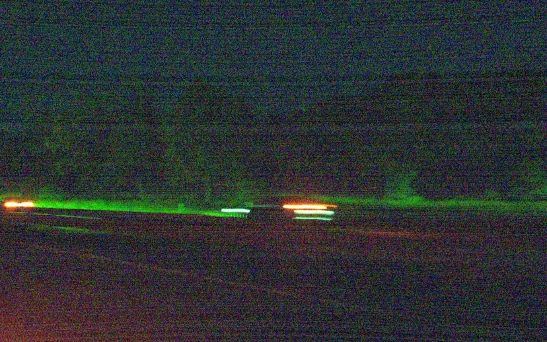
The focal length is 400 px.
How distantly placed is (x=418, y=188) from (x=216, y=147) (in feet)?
71.6

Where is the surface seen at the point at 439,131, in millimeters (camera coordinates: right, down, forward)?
(24597, -5687, 62469)

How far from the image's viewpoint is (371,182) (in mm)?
48381

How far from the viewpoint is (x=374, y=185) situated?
48100 millimetres

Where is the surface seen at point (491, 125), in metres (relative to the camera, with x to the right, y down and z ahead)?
(18.49, -3.75, 36.26)

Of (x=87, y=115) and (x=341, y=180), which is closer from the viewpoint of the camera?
(x=341, y=180)

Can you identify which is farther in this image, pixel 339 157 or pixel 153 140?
pixel 153 140

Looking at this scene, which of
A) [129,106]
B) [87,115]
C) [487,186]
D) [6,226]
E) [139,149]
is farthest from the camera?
[129,106]

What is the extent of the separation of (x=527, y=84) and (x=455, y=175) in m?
44.6

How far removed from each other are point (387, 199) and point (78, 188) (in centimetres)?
5464

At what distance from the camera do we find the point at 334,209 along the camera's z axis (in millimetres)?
15797

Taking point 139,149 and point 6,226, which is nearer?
point 6,226

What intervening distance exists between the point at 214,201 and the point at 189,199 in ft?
22.0

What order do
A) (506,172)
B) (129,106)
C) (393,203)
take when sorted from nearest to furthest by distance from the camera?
(393,203) < (506,172) < (129,106)

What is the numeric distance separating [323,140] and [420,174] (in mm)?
11246

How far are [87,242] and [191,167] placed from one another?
29.5 metres

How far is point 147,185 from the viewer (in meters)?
58.4

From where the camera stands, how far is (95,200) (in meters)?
53.0

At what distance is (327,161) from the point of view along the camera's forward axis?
143 feet

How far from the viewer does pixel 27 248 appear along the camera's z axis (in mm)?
9804

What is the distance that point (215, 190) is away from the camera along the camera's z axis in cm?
5462

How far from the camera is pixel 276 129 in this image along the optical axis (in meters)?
76.9

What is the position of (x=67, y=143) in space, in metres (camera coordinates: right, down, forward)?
(-28.93, -3.78, 54.19)
